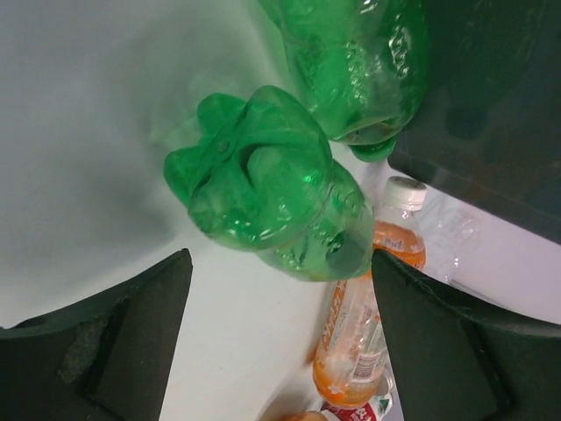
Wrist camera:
Switching sharp focus from the green bottle @ 261,186 to the stubby orange-filled bottle @ 398,231, should the focus distance move nearer or farther?
Farther.
If the camera focused exactly on the green bottle @ 261,186, would the stubby orange-filled bottle @ 398,231 be blurred because it lies in front of the focus or behind the focus?
Behind the focus.
If I flick the stubby orange-filled bottle @ 398,231 sideways toward whichever left-or-right border of the image is farthest, does it go left or right?
Left.
If a laser pointer held at the green bottle @ 261,186 put its dot on the stubby orange-filled bottle @ 398,231, in which direction across the image was it shining, right or left?
Right.
